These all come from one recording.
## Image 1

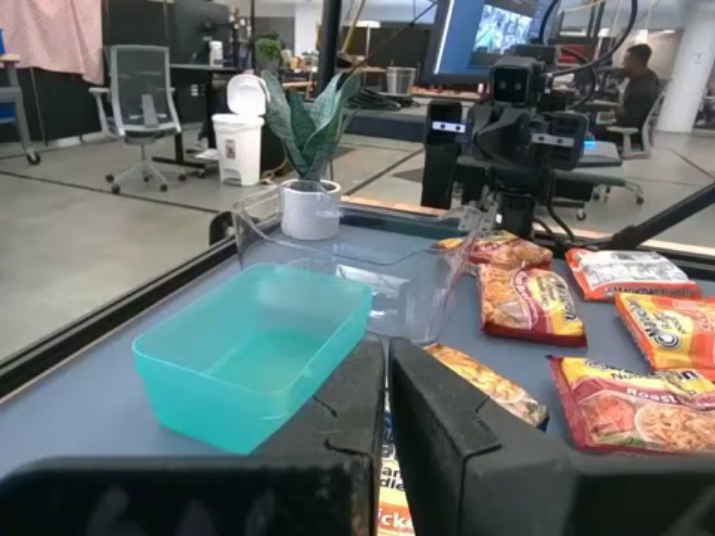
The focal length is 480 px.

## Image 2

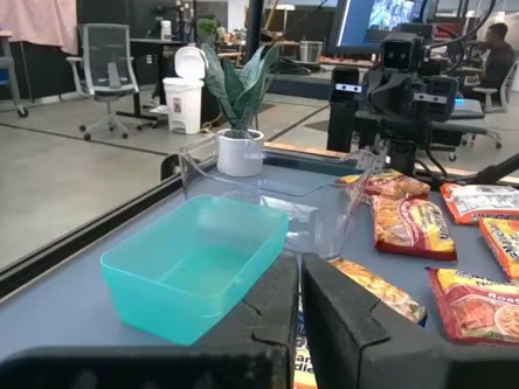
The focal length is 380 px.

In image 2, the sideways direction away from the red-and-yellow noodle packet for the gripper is left.
